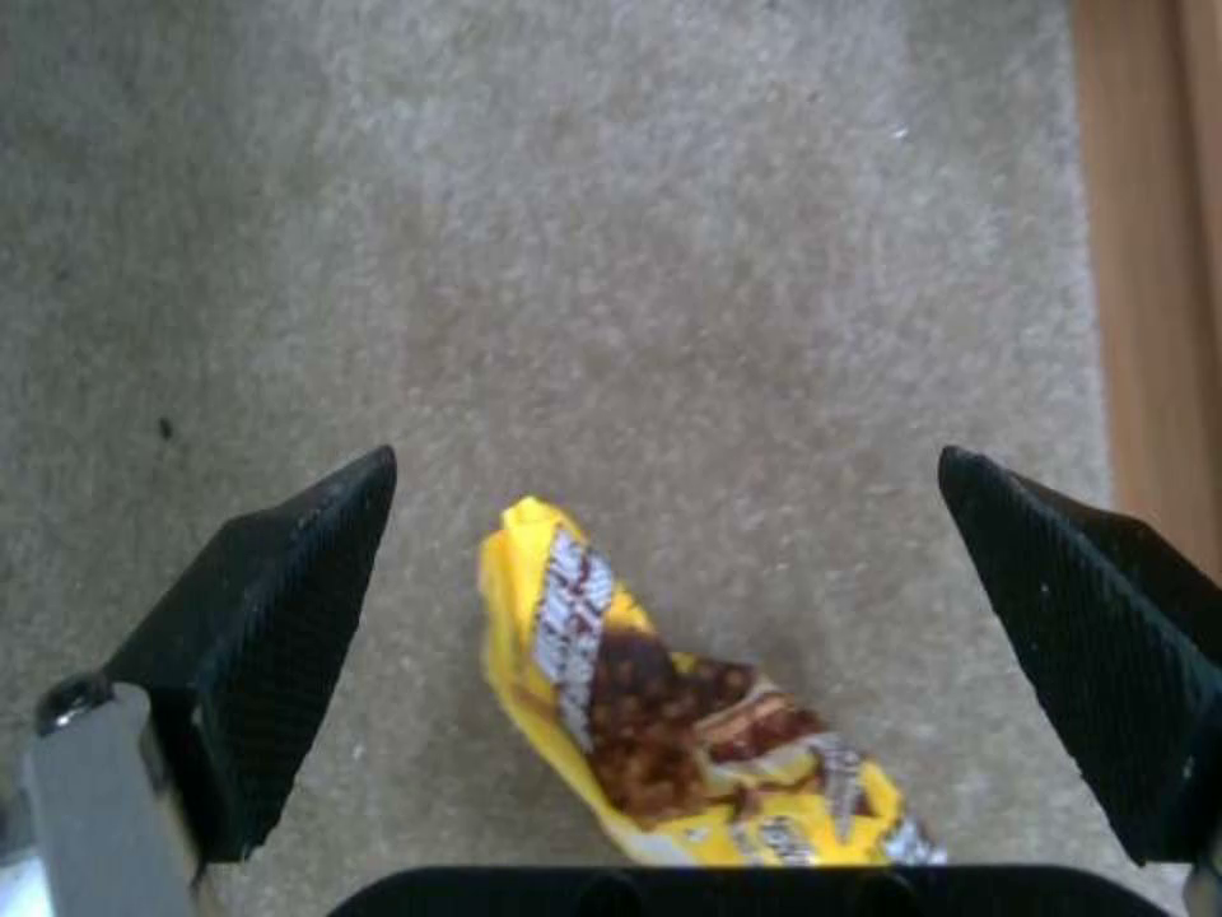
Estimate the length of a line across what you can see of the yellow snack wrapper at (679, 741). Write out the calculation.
Real size ≈ 6.7 cm
Edges: (607, 832), (741, 665)
Size in the image = √((741 − 607)² + (832 − 665)²) = 214 px
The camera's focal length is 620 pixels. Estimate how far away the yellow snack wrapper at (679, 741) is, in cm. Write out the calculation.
Distance = focal length × real size ÷ size in the image = 620 × 6.7 ÷ 214 = 19.4 cm
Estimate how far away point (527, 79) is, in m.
0.246
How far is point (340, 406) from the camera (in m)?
0.216
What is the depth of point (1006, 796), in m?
0.268
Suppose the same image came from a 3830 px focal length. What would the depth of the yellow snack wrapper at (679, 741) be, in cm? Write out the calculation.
Distance = focal length × real size ÷ size in the image = 3830 × 6.7 ÷ 214 = 119.9 cm
